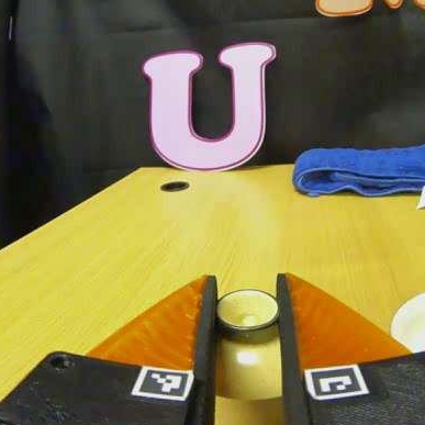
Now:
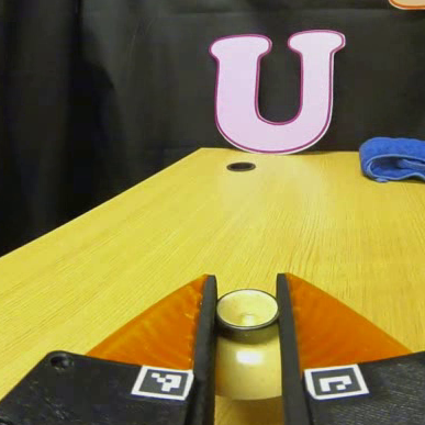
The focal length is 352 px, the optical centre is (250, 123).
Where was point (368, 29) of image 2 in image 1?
[299, 38]
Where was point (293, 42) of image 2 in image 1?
[224, 56]
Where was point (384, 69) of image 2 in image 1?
[317, 79]
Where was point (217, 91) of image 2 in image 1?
[152, 110]
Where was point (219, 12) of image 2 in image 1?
[150, 30]
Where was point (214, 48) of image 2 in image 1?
[147, 67]
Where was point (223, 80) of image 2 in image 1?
[156, 99]
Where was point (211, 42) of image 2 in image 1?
[143, 61]
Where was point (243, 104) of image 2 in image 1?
[177, 122]
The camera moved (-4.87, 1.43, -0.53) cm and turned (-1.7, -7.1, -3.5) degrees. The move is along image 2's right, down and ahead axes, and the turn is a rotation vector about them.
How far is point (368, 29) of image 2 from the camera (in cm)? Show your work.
Same point in image 1: (299, 38)
Lens distortion: too large to triangulate
Depth by eye ~ 66.4 cm
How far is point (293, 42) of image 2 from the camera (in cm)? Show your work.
Same point in image 1: (224, 56)
Lens distortion: too large to triangulate
Depth by eye ~ 72.1 cm
